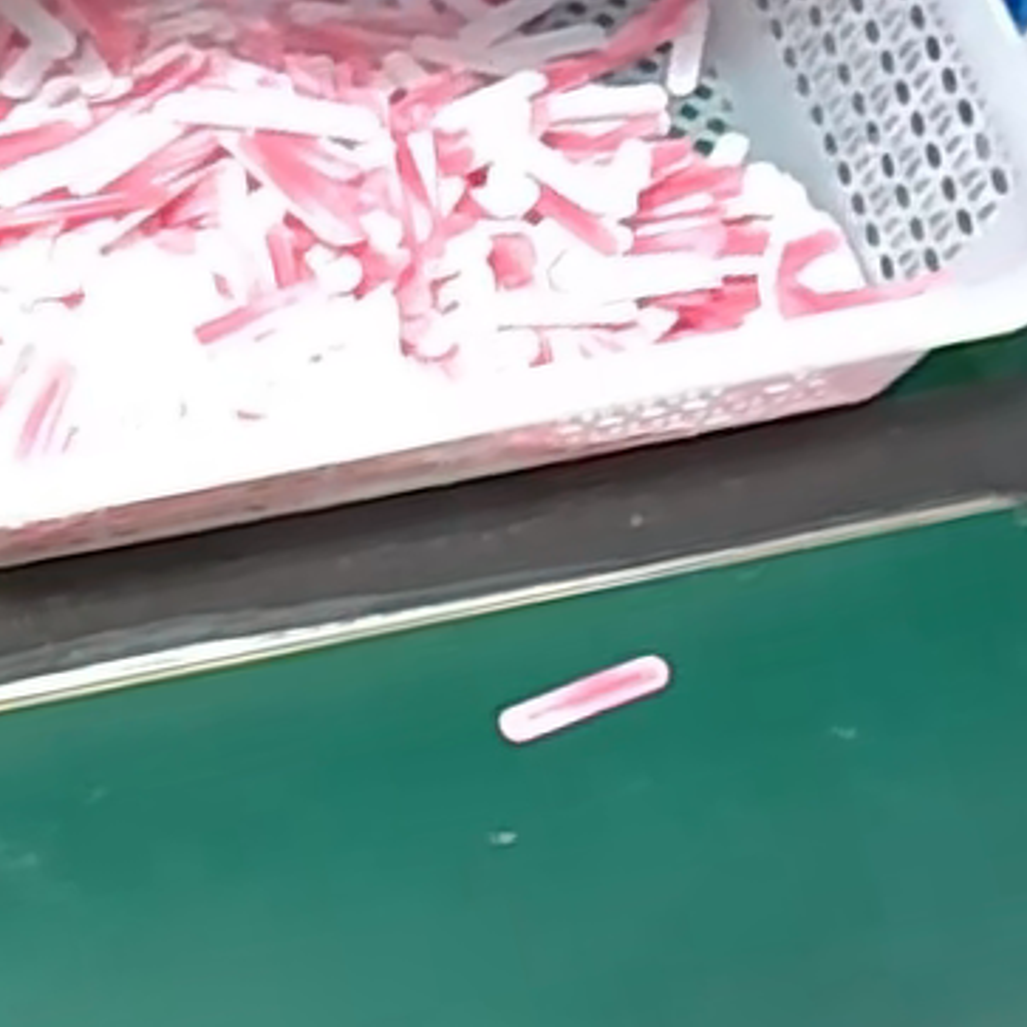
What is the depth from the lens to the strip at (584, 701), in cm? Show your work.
Opposite edges: (498, 734), (669, 667)
Real size across the line of sight ≈ 5.2 cm
Size in pixels = √((669 - 498)² + (734 - 667)²) = 184 px
Focal length ≈ 1650 px
Depth = focal length × real size / size in pixels = 1650 × 5.2 / 184 = 46.6 cm
